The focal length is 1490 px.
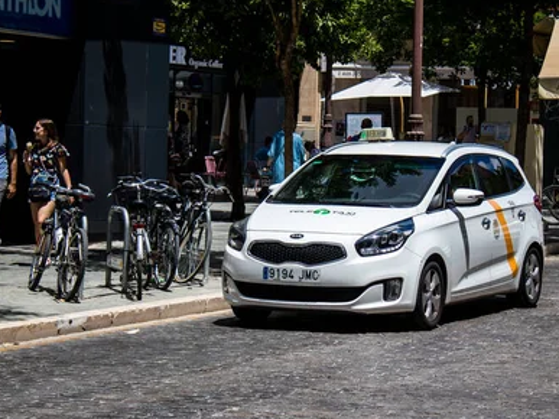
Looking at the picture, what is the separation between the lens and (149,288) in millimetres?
15298

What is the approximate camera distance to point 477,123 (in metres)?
37.5

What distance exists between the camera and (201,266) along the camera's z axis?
632 inches

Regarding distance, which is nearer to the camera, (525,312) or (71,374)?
(71,374)

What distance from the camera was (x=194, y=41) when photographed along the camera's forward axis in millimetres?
24754

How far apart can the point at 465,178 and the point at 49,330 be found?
4188mm

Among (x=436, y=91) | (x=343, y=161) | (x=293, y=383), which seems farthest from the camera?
(x=436, y=91)

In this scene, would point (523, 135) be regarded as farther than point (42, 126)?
Yes

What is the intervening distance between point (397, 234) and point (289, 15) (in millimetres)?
8483

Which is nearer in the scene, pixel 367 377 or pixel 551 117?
pixel 367 377

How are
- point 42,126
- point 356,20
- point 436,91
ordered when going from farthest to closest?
point 436,91 → point 356,20 → point 42,126

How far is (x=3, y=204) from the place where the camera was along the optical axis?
20.7 metres

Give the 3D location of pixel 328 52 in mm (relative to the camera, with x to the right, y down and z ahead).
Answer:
(932, -2974, 28327)

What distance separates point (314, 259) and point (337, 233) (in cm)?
29

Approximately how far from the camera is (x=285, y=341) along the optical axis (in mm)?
12026

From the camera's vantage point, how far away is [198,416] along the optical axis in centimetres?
851

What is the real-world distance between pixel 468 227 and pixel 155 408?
543cm

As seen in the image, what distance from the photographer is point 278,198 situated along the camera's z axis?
13.7m

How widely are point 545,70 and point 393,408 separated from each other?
2029 centimetres

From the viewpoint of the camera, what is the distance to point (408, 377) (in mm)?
10131

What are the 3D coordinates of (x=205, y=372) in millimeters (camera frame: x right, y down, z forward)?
(-507, 1119, 10283)

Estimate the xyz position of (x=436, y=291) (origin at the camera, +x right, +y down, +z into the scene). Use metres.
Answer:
(1.38, 0.71, 13.03)

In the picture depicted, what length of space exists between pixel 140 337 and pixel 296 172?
2552 millimetres
